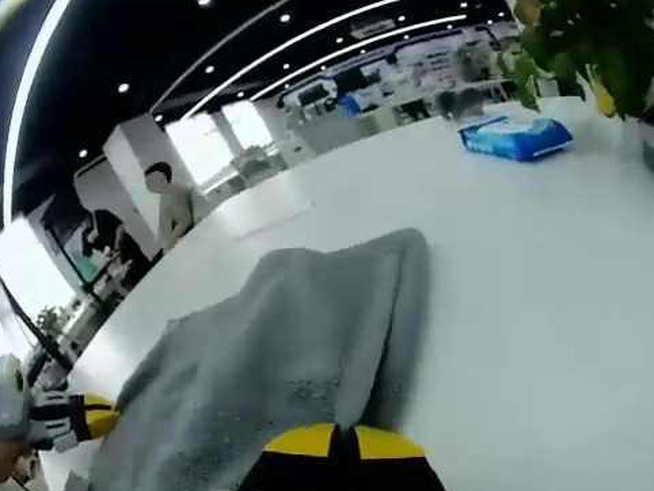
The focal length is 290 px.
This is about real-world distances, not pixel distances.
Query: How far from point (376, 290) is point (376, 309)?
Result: The direct distance between point (376, 309) and point (376, 290) works out to 1.3 cm.
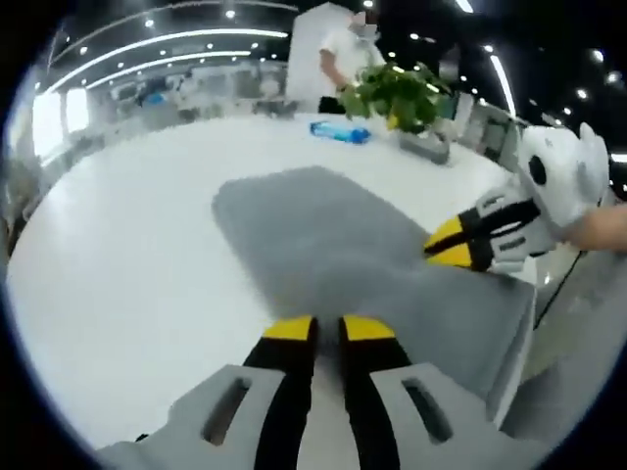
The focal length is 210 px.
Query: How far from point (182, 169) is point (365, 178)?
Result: The direct distance between point (365, 178) and point (182, 169) works out to 33.3 cm.
